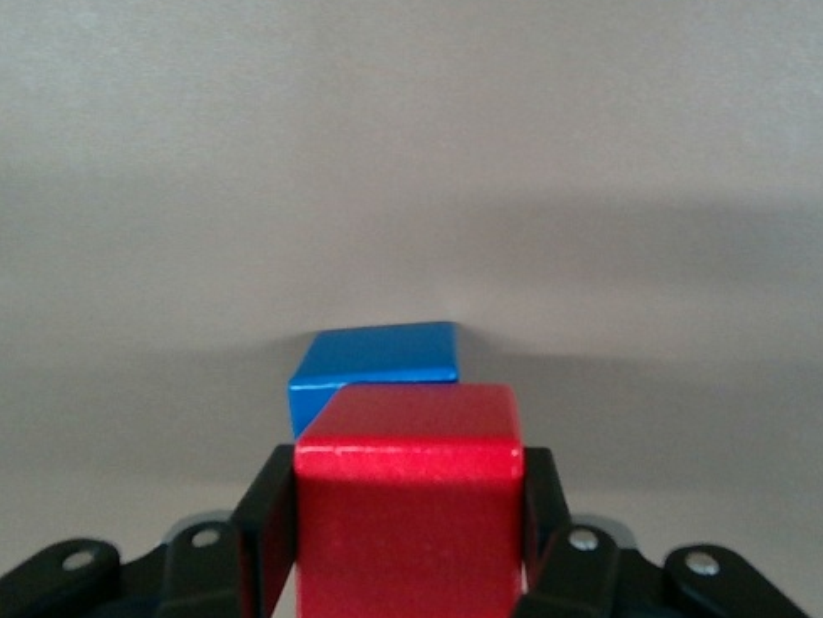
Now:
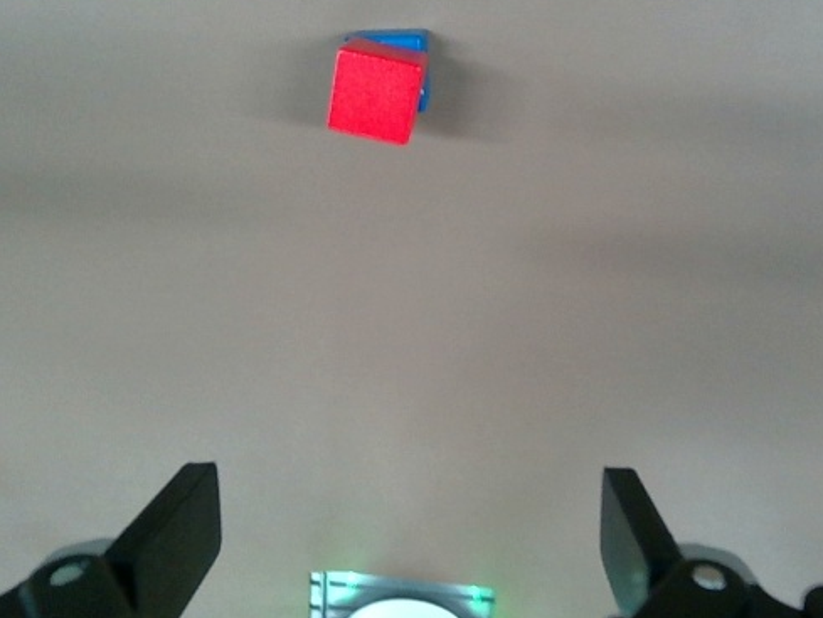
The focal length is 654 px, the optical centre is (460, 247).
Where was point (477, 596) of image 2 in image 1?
out of view
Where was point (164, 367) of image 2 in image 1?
out of view
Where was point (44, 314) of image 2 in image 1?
out of view
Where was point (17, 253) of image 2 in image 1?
out of view
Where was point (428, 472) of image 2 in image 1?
out of view
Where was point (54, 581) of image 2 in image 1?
on the gripper
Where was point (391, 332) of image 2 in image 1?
out of view
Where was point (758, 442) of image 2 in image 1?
out of view
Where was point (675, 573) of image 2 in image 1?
on the gripper
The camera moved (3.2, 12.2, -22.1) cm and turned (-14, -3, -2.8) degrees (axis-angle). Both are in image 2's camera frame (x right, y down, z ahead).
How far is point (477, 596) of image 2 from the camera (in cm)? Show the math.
Match in image 1: out of view, so can't triangulate
Depth by eye ≈ 68.9 cm
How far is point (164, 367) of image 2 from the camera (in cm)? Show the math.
Match in image 1: out of view, so can't triangulate
Depth by eye ≈ 58.1 cm
